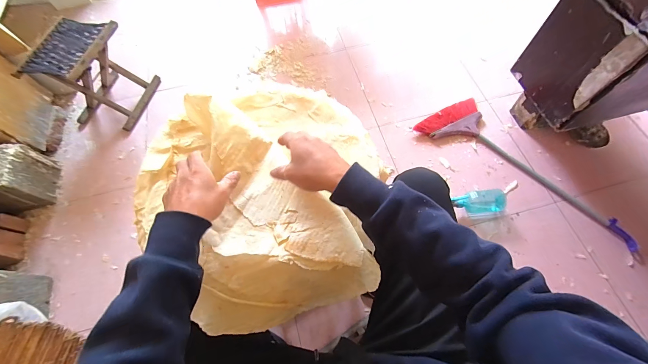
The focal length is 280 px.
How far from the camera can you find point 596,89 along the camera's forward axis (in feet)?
2.59

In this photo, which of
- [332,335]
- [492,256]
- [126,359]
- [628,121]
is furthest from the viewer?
[628,121]

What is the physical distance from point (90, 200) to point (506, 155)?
1.66 metres

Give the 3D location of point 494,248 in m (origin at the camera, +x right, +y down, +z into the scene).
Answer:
(0.189, 0.074, 0.307)

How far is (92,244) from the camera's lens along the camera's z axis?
103.3 centimetres

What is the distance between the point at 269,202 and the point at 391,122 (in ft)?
2.83

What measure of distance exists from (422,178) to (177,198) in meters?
0.46

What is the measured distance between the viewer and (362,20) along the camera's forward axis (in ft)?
4.92

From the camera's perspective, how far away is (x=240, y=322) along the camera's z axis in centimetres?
40.4

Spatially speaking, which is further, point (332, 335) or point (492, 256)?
point (332, 335)

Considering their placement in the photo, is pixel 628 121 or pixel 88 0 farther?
pixel 88 0

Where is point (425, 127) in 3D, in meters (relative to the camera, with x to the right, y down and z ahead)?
(0.409, -0.222, 1.119)

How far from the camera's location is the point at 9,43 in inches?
40.83

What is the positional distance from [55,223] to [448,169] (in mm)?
1529

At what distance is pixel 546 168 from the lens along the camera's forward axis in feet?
3.43

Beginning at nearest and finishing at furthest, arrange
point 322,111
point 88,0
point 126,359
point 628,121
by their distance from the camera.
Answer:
point 126,359, point 322,111, point 628,121, point 88,0

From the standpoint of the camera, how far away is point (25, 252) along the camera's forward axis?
3.172ft

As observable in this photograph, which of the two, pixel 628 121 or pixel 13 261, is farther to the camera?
pixel 628 121

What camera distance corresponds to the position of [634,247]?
90.7cm

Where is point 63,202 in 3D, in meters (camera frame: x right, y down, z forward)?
(-1.031, 0.080, 1.092)

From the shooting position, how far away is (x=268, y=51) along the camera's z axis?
139.3cm

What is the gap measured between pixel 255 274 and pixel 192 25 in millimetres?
1682

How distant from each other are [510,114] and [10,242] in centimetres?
193.2
